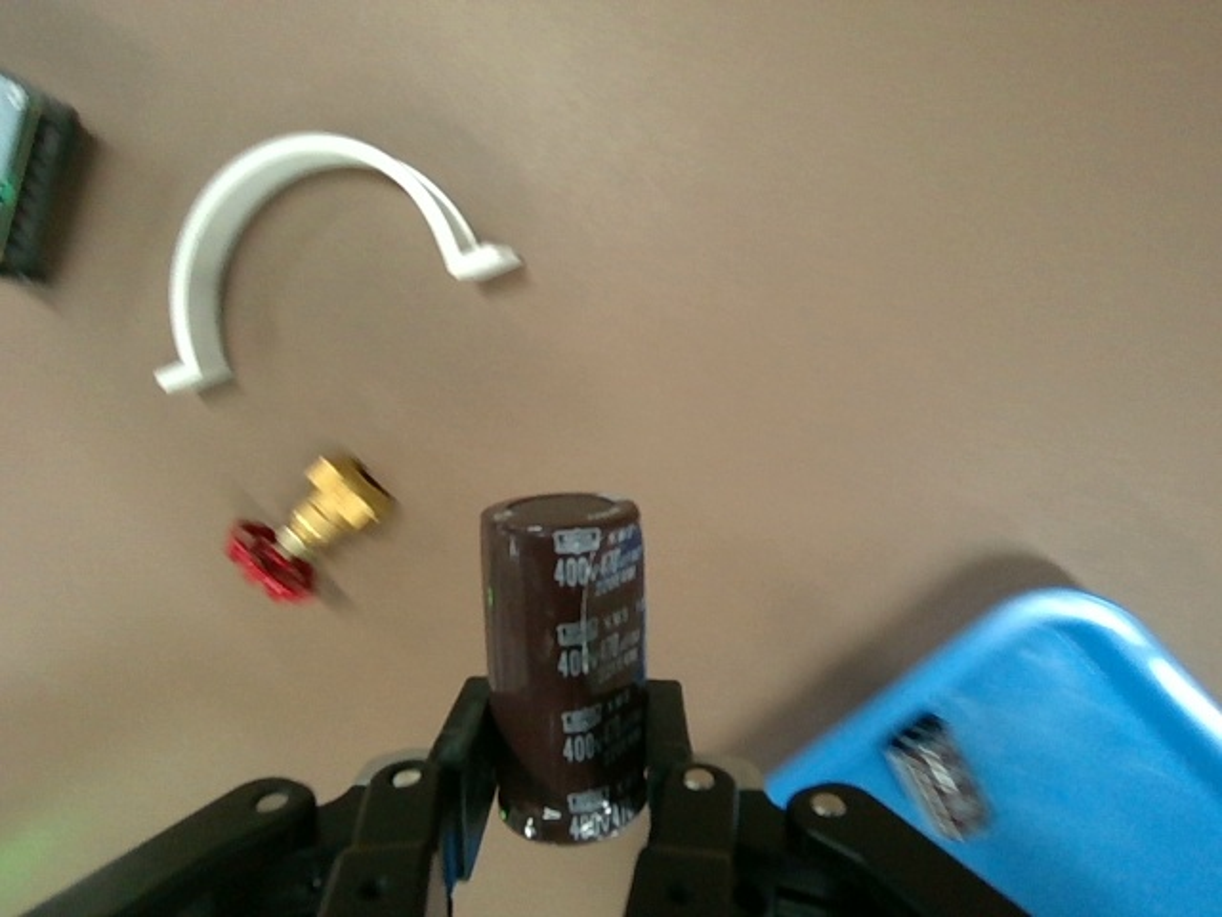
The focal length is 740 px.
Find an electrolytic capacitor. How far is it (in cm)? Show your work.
Location: (562, 688)
Endpoints: (487, 669), (643, 667)
Span in the image = √((643 − 487)² + (669 − 667)²) = 156 px
Real span ≈ 2.9 cm
Distance = focal length × real span ÷ span in the image = 740 × 2.9 ÷ 156 = 13.8 cm
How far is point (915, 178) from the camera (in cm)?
32.1
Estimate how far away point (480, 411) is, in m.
0.37
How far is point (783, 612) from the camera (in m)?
0.36
